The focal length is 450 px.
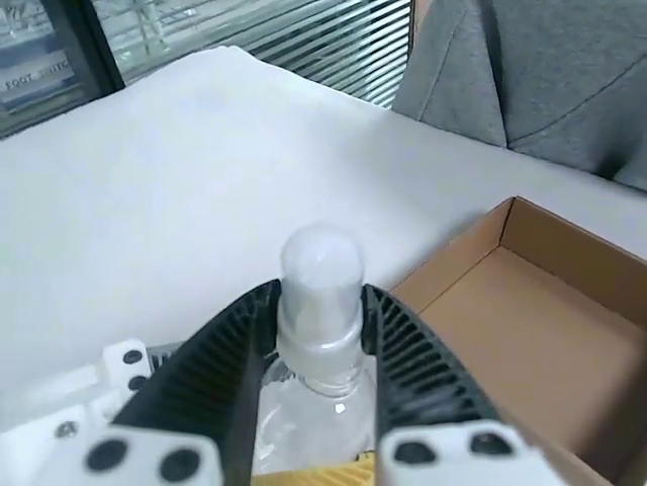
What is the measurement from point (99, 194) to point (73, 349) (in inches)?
8.27

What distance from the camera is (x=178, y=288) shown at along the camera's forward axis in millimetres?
401

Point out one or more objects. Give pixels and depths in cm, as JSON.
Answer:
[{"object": "box", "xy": [526, 324], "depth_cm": 37.6}]

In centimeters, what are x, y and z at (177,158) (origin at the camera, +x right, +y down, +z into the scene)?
(-19.0, -10.3, 55.5)

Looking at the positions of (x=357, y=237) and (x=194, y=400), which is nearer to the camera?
(x=194, y=400)

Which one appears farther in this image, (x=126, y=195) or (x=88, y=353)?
(x=126, y=195)

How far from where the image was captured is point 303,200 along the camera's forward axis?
0.486 metres

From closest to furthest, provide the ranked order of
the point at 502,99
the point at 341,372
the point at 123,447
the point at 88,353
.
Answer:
the point at 123,447 → the point at 341,372 → the point at 88,353 → the point at 502,99

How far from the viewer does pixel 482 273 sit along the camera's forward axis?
1.373ft

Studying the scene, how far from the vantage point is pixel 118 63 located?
0.699 metres

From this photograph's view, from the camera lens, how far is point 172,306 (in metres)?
0.386

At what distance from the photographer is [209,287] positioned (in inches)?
15.76

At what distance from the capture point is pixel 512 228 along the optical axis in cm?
42.1

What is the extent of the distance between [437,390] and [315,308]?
0.041m

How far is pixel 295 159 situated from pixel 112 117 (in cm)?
28.7

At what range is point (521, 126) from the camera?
1.618 feet

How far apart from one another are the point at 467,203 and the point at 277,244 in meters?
0.202

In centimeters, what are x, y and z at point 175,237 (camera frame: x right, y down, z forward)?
(-15.6, -0.6, 45.0)
